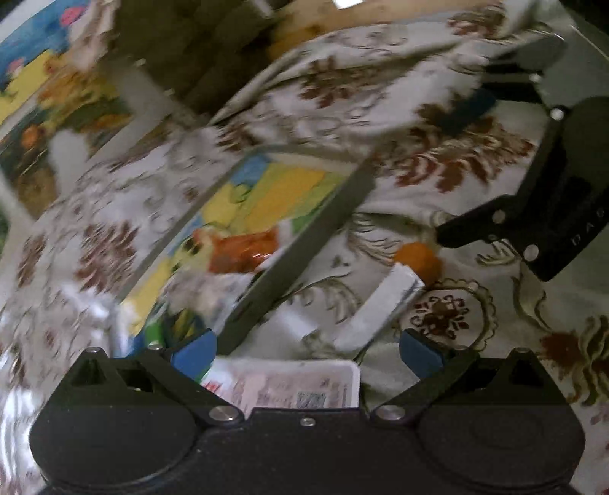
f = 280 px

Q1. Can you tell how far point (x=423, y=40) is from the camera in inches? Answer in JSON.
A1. {"answer_in": 10.5}

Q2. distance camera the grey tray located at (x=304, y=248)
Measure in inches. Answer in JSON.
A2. {"answer_in": 9.7}

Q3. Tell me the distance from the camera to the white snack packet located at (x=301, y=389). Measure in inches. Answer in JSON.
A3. {"answer_in": 6.8}

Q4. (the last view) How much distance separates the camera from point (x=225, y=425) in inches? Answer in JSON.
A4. {"answer_in": 2.1}

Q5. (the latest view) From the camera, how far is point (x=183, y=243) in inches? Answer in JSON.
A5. {"answer_in": 16.2}

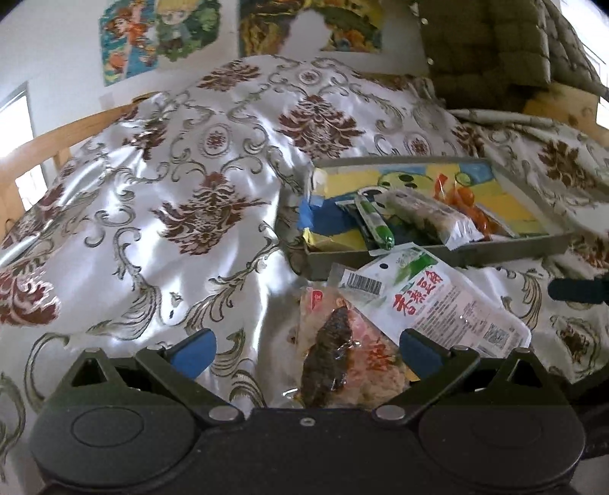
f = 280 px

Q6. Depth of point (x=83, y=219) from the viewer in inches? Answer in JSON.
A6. {"answer_in": 9.7}

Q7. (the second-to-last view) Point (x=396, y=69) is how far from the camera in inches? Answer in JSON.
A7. {"answer_in": 12.8}

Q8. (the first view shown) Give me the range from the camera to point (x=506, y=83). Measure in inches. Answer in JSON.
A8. {"answer_in": 4.8}

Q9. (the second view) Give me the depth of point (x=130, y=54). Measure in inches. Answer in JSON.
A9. {"answer_in": 27.3}

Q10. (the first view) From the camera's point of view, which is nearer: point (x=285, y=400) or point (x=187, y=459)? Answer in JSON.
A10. {"answer": "point (x=187, y=459)"}

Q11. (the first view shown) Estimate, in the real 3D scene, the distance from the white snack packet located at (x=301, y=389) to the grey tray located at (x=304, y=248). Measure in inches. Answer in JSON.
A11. {"answer_in": 4.7}

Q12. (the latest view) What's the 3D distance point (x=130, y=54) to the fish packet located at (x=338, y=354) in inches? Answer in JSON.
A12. {"answer_in": 47.4}

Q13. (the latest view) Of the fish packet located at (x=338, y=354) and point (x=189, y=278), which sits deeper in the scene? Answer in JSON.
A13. {"answer": "point (x=189, y=278)"}

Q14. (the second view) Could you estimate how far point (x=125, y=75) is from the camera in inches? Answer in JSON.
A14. {"answer_in": 29.2}

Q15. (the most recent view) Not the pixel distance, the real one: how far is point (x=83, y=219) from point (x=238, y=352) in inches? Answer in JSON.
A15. {"answer_in": 9.5}

